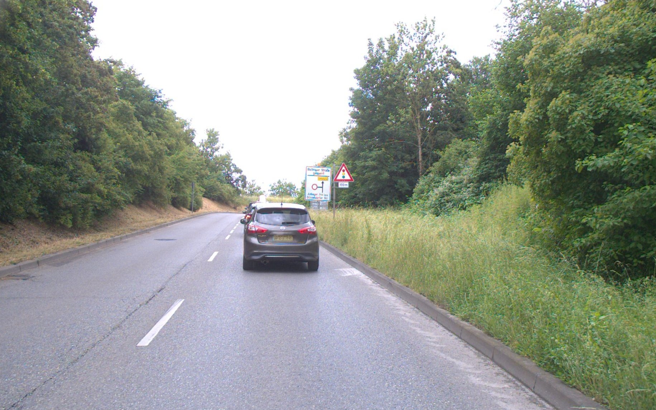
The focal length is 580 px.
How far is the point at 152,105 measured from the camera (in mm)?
36312

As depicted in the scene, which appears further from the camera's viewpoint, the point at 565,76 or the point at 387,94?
the point at 387,94

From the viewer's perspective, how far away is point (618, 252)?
7697 millimetres

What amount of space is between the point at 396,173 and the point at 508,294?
40065 millimetres

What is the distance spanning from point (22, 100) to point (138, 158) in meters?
13.8

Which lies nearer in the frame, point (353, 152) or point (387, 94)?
point (353, 152)

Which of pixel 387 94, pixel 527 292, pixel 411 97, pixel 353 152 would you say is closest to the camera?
pixel 527 292

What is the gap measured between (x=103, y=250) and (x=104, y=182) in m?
6.26

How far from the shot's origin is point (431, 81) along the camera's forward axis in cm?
4566

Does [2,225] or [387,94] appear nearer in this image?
[2,225]

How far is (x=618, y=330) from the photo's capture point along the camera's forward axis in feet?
14.1

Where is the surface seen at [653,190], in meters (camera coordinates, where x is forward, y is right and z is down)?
(6.78, 3.83, -0.16)

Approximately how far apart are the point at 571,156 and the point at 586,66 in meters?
1.22

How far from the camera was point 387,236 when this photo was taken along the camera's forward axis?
14.1 m

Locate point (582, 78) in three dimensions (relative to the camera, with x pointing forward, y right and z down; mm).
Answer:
(8264, 3641, -1732)

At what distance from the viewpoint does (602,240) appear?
7.98m

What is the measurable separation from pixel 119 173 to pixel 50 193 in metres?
4.03

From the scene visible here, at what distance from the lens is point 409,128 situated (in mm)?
43786

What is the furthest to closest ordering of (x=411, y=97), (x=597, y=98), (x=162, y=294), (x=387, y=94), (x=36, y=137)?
(x=387, y=94) > (x=411, y=97) > (x=36, y=137) > (x=162, y=294) > (x=597, y=98)

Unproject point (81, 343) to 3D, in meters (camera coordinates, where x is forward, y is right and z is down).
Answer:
(6.35, -2.70, 1.44)

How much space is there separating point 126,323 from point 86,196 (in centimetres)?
1421

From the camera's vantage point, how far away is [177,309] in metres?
8.46

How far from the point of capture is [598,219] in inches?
294
